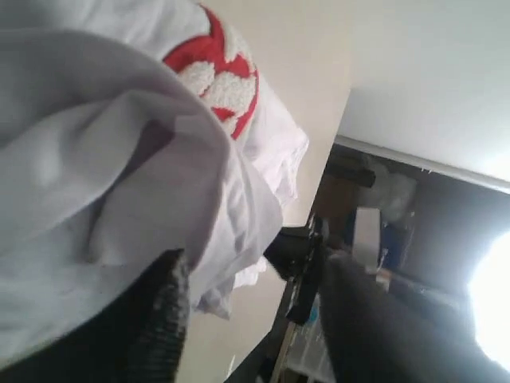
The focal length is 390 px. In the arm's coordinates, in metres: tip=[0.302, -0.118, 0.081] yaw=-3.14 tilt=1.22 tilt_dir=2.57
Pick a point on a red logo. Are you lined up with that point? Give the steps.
Red logo: pixel (215, 76)
Where the gripper would land if lowered straight down: (10, 175)
Error right in the image ~ 0.077 m
Error up in the image ~ 0.005 m
Image right, in the arm's axes = (cos(yaw), sin(yaw)) = (cos(-3.14), sin(-3.14)) = (-1.000, -0.002)
Image up, in the arm's axes = (-sin(yaw), cos(yaw)) = (0.002, -1.000)
Move = error right * image right + error up * image up = 0.077 * (-1.000, -0.002) + 0.005 * (0.002, -1.000) = (-0.077, -0.005) m
Goal = tip + move = (0.302, -0.118) + (-0.077, -0.005) = (0.225, -0.123) m
Distance to move = sqrt((-0.077)**2 + (-0.005)**2) = 0.077 m
Lined up (within 0.02 m)? 0.077 >= 0.02, so no
